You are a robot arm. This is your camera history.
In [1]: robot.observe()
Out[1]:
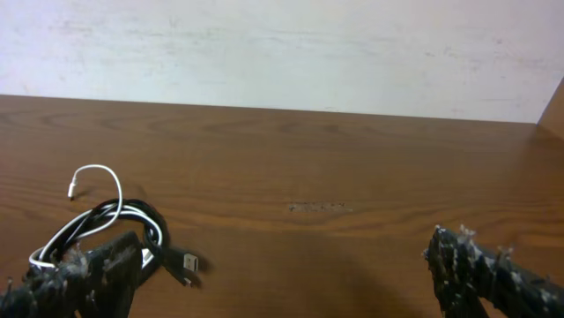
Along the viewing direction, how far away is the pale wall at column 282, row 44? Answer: 21.2 in
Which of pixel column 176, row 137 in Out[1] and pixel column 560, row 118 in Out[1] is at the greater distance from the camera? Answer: pixel column 560, row 118 in Out[1]
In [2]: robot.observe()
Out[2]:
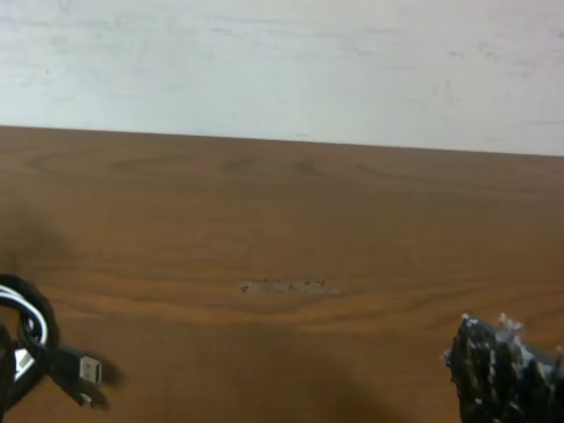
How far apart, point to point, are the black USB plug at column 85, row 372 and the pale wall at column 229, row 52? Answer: 16.7 in
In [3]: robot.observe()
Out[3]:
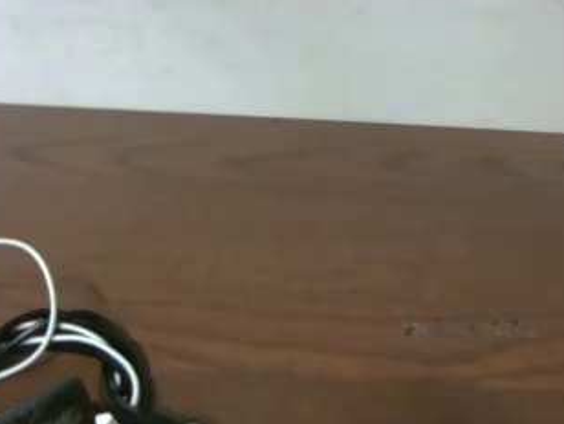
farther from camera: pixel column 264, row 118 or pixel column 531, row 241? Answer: pixel column 264, row 118
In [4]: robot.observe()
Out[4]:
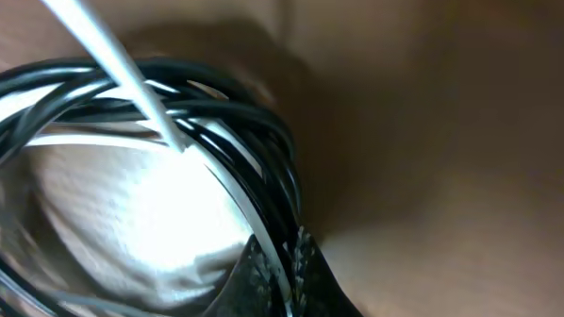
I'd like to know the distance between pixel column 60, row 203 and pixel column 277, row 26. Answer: 4.0 in
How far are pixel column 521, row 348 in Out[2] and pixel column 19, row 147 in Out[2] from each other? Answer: 22.8 in
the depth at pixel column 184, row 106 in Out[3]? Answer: 24.7 in
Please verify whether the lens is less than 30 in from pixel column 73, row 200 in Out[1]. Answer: yes
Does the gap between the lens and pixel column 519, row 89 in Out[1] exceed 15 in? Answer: yes
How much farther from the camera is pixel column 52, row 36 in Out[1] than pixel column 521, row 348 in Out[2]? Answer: 17.9 in
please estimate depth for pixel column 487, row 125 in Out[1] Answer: 23.0 in
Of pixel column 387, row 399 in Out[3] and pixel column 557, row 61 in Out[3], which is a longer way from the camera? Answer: pixel column 557, row 61 in Out[3]
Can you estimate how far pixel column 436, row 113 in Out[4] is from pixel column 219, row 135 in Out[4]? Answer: 2.6 in
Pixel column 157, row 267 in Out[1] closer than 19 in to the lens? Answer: yes
